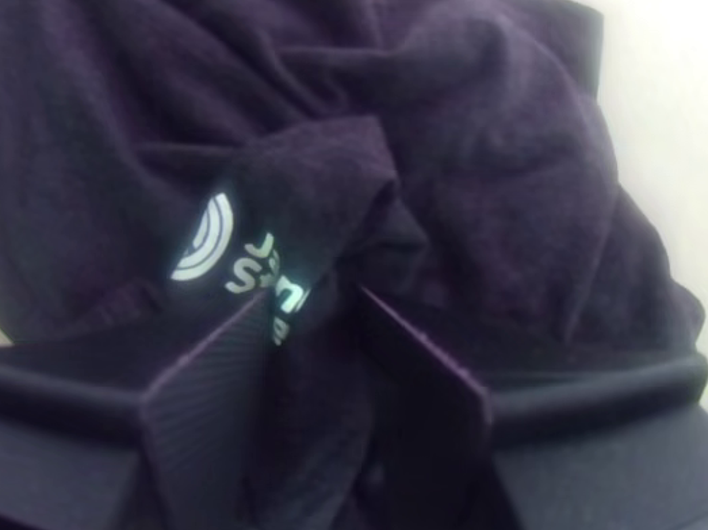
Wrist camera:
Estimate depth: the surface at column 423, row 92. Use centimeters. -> 11.2 cm
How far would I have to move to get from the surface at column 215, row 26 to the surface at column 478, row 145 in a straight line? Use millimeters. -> 79 mm
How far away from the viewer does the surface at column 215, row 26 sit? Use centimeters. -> 11.3 cm
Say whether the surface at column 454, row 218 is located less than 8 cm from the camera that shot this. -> no
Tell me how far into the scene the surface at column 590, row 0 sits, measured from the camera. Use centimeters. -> 14.5 cm
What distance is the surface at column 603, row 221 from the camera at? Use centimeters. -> 10.8 cm
